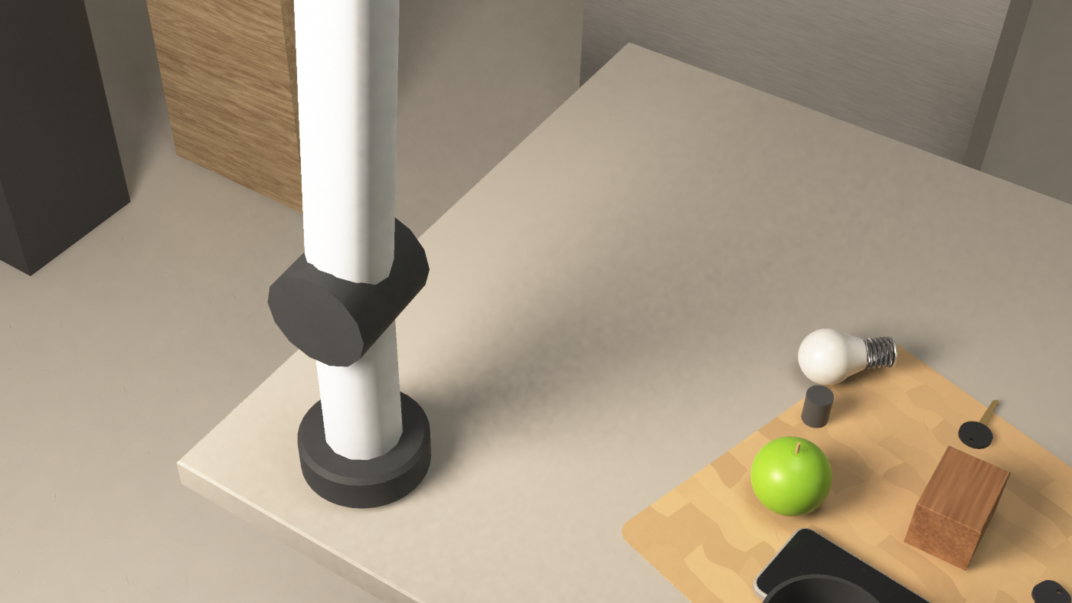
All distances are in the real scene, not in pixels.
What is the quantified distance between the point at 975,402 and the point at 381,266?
0.520 m

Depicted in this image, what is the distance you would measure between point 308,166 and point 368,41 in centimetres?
10.8

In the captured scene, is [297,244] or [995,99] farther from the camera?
[297,244]

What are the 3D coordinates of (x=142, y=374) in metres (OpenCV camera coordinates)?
(-0.620, 0.115, 2.203)

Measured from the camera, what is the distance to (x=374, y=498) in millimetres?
1037

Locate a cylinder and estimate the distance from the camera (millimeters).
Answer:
(817, 406), 1098 millimeters

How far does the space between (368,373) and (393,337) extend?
0.031 m

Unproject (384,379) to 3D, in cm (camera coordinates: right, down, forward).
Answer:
(-10.7, 5.5, 98.9)

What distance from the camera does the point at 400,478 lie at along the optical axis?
3.394 ft

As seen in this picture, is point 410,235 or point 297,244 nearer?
point 410,235

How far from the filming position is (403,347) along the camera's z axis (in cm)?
116.9

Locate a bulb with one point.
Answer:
(843, 355)

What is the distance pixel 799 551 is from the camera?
40.09 inches

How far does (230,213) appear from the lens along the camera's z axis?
248.6 cm

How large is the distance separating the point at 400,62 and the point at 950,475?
199.7 centimetres

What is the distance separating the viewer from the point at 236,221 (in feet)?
8.109

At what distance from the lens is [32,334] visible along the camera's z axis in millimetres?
2261

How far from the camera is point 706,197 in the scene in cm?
132.0
